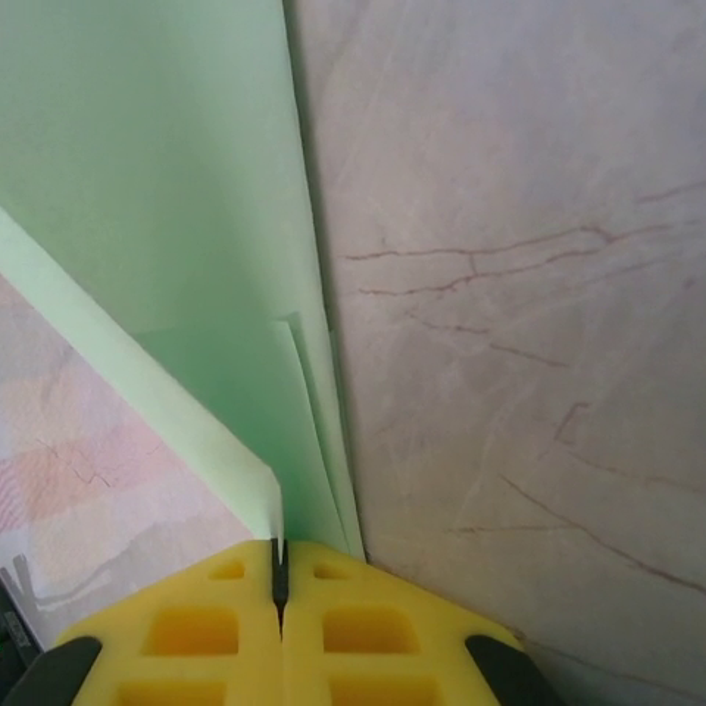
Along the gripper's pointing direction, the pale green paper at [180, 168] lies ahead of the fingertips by 0.027 meters.
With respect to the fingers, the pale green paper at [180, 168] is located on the left.
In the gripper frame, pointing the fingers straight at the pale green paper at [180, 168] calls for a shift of 0.016 meters left and 0.059 meters up.
